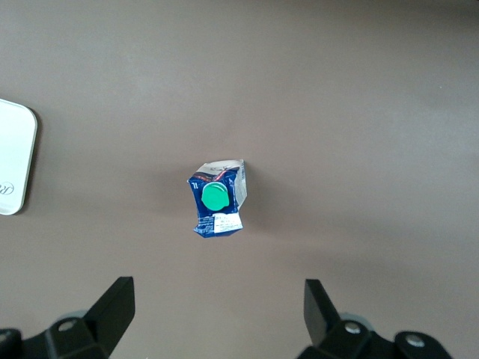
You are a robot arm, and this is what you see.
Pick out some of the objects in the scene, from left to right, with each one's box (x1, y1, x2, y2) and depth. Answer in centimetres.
white plastic box: [0, 99, 37, 215], 53.7 cm
blue milk carton: [188, 159, 247, 238], 34.3 cm

